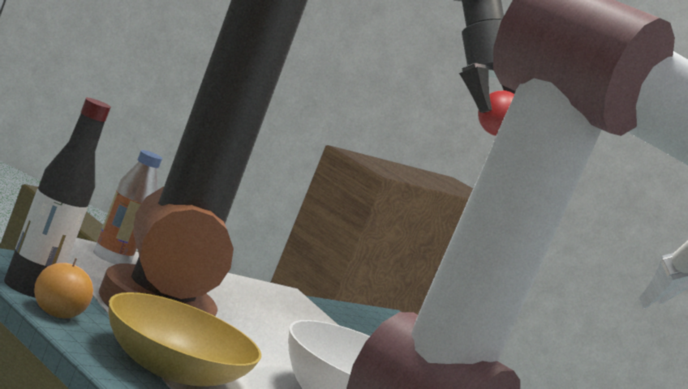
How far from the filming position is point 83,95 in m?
5.199

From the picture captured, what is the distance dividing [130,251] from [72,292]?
1.041ft

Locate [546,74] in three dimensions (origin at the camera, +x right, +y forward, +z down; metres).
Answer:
(0.165, 1.196, -0.098)

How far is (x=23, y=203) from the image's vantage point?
3299 millimetres

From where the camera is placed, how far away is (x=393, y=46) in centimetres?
484.2

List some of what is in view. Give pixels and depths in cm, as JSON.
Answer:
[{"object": "bottle", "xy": [59, 203], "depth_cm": 163.9}]

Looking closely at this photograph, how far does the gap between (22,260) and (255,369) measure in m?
0.297

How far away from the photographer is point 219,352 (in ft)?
5.440

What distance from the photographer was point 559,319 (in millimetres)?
4717

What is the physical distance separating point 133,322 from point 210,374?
0.150m

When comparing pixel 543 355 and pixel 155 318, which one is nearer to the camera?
pixel 155 318

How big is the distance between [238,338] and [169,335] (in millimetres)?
78

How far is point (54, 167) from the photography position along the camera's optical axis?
5.387 feet

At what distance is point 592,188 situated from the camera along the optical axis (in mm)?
4664

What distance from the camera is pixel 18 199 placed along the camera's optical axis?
10.888ft

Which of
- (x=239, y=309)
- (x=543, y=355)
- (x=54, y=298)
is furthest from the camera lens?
(x=543, y=355)

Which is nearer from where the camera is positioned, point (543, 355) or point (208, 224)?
point (208, 224)

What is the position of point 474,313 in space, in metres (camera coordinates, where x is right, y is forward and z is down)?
(0.108, 1.223, 0.099)
